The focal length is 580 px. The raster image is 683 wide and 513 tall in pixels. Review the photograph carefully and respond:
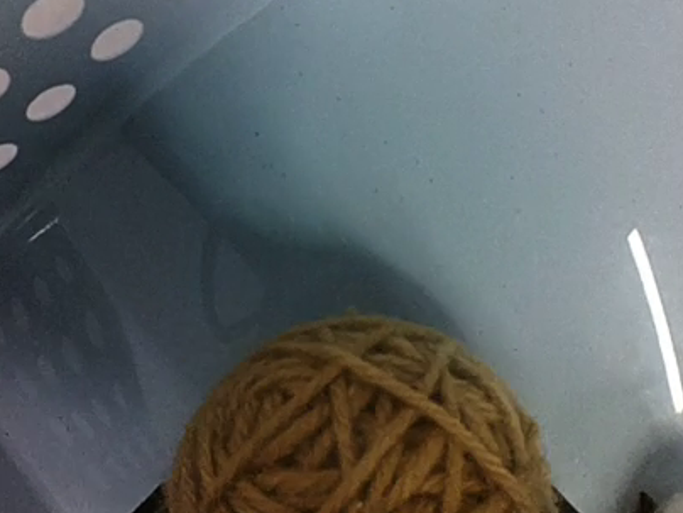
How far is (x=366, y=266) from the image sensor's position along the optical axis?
0.328ft

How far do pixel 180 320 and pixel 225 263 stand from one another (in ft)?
0.05

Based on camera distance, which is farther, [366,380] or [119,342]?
[119,342]

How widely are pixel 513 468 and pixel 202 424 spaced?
0.04 m

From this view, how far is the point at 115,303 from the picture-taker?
108 millimetres

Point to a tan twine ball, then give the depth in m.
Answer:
(362, 471), 0.068 m

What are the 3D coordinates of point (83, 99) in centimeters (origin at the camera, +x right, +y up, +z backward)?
(-4.3, 2.5, -8.6)

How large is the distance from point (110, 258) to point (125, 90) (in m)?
0.03

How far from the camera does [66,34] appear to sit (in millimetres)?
67

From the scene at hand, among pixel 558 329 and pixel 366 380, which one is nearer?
pixel 366 380

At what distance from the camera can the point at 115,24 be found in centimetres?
7.3

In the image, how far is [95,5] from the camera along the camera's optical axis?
66 mm

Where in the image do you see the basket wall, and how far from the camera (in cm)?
[5,109], 7.3 cm

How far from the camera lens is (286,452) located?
0.07 metres

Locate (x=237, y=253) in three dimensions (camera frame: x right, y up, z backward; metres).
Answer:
(-0.019, 0.001, -0.103)

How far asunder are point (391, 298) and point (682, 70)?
0.218ft

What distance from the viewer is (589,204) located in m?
0.09

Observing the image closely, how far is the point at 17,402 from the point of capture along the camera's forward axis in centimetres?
11.6
